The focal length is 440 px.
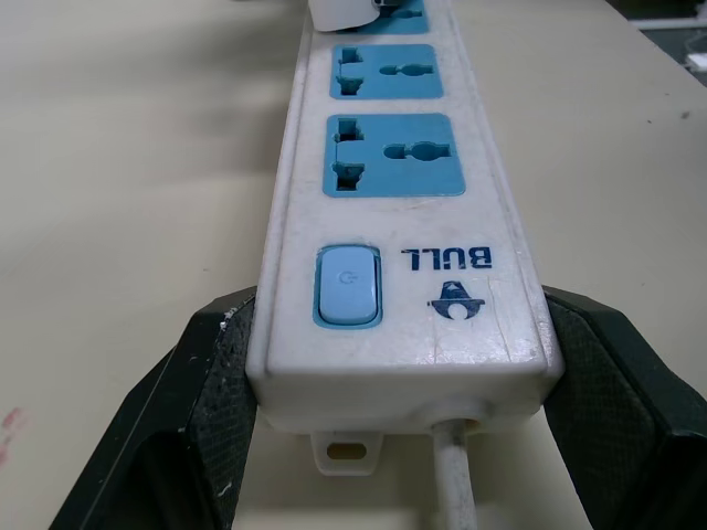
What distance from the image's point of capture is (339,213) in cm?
9.7

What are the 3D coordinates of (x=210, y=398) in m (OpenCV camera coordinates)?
(-0.021, 0.019, 0.064)

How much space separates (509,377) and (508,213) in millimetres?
38

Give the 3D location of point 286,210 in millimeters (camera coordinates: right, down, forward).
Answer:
(-15, -13, 99)

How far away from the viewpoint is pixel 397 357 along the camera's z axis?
75mm

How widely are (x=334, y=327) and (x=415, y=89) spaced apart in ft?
0.273

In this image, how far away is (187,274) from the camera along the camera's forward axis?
0.129 metres

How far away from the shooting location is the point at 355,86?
13.4cm

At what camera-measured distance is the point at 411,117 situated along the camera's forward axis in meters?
0.120

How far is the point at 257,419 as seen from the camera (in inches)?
4.15

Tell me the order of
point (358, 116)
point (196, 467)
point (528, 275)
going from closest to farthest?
point (196, 467) < point (528, 275) < point (358, 116)

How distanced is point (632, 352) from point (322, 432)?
59 mm

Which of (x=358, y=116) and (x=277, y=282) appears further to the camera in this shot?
(x=358, y=116)

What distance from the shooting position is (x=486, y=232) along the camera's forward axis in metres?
0.092

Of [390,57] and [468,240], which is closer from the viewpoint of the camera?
[468,240]

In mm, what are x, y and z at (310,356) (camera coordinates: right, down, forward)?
(-7, 16, 76)

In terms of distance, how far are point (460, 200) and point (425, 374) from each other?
43 millimetres

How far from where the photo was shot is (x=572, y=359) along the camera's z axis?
0.074 meters

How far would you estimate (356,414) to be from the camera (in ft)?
0.272

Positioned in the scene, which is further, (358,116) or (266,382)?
(358,116)

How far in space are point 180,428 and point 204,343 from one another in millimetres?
15

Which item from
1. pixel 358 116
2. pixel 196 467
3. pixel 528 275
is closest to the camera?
pixel 196 467
